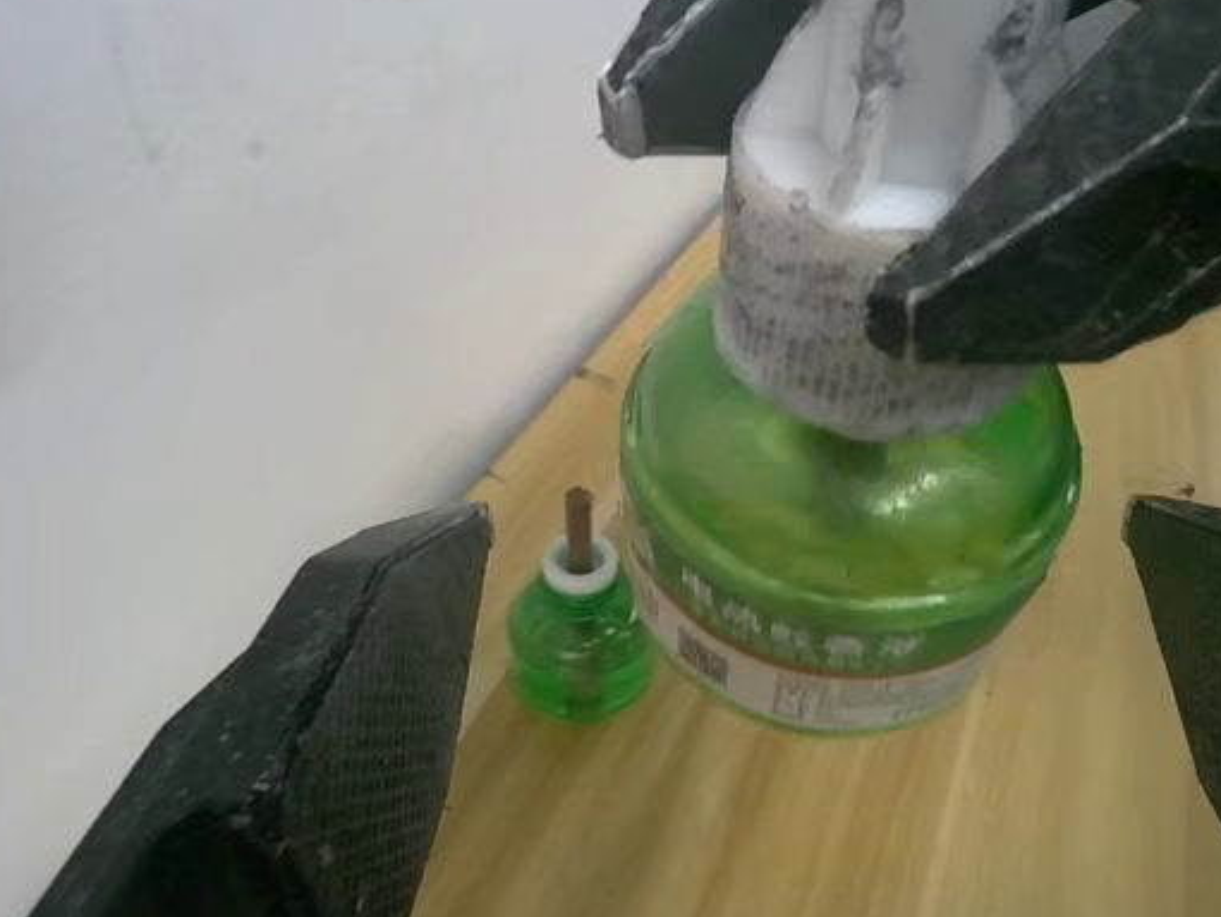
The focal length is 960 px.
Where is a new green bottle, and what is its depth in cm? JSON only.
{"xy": [834, 580], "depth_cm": 8.8}
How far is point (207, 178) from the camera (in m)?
0.22
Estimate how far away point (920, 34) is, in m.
0.06
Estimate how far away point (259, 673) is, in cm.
6.6
